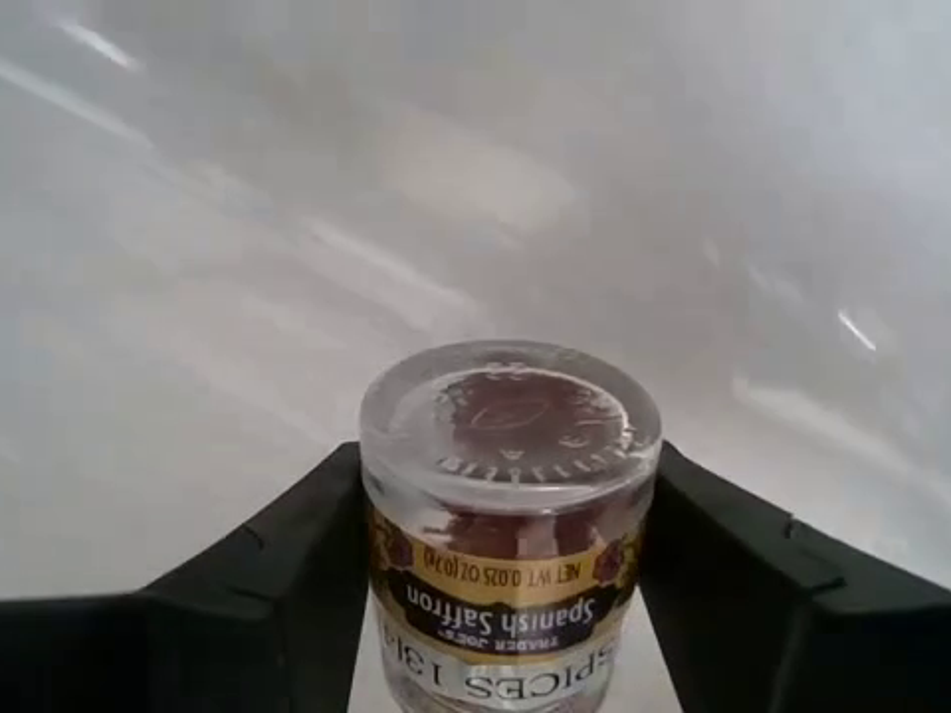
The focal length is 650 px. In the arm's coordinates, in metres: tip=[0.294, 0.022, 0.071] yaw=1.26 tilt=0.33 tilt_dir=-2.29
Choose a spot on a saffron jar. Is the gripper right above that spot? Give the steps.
Saffron jar: at (506, 519)
Where the gripper would land: (503, 468)
Gap right in the picture ≈ 0.008 m
Gap up in the picture ≈ 0.009 m (measured in the arm's xy plane; from this camera angle, the point appears below the landing spot)
Picture right, in the arm's axes = (cos(yaw), sin(yaw)) = (cos(1.26), sin(1.26)) = (0.306, 0.952)
Picture up, in the arm's axes = (-sin(yaw), cos(yaw)) = (-0.952, 0.306)
Move = gap right * picture right + gap up * picture up = 0.008 * (0.306, 0.952) + 0.009 * (-0.952, 0.306) = (-0.006, 0.010) m
Goal = tip + move = (0.294, 0.022) + (-0.006, 0.010) = (0.288, 0.032) m
Length of the move = sqrt((-0.006)^2 + 0.010^2) = 0.012 m
Lined up (within 0.02 m)? 0.012 < 0.02, so yes
